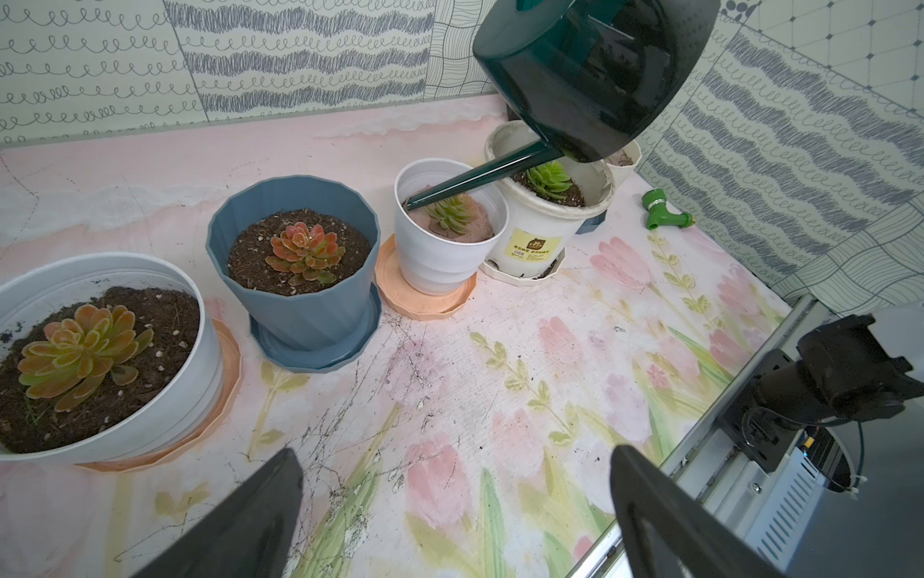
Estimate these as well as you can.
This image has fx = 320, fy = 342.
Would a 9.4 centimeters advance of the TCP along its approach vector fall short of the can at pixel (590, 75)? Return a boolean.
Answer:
true
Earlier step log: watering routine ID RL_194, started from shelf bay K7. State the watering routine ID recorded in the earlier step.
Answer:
The watering routine ID was RL_194.
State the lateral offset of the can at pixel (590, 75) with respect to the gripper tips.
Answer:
9.8 centimeters to the right
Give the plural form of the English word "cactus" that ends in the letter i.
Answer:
Cacti
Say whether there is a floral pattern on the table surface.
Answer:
Yes, there is.
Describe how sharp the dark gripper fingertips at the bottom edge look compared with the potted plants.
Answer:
The fingertips look blurry, while the potted plants are noticeably sharper.
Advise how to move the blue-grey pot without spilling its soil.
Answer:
Hold it upright by its sides and lift it slowly, keeping it level.
